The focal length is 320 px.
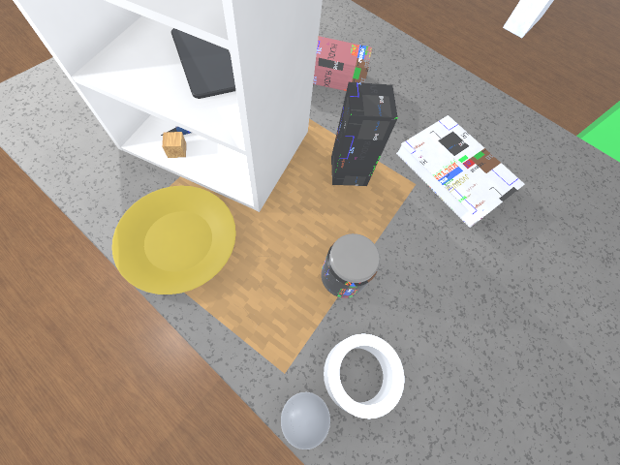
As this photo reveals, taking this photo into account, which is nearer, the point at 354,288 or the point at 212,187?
the point at 354,288

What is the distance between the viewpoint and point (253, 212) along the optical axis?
23.08 inches

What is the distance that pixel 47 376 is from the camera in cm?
119.3

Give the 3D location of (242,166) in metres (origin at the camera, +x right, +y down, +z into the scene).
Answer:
(-0.130, -0.128, 0.615)

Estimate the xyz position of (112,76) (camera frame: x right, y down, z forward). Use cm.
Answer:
(-29.3, -23.2, 47.2)

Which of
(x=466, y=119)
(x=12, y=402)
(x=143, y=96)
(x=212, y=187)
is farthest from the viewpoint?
(x=12, y=402)

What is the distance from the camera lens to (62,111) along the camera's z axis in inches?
25.36

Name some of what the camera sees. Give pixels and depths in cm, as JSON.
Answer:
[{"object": "plate", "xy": [173, 239], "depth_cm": 54.8}, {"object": "book", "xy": [459, 170], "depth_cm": 62.9}, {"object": "phone", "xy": [204, 65], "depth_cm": 48.6}]

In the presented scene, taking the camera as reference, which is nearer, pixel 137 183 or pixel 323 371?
pixel 323 371

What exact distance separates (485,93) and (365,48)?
12.63 inches

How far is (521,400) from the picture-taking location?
492mm

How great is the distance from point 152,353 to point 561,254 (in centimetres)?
135.0

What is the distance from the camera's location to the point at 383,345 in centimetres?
46.2

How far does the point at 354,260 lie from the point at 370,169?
204 millimetres

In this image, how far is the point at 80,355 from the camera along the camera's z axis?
1231 millimetres

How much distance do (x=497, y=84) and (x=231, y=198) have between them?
222.0 centimetres

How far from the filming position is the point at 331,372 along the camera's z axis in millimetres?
442

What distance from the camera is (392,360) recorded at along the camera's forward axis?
0.455 metres
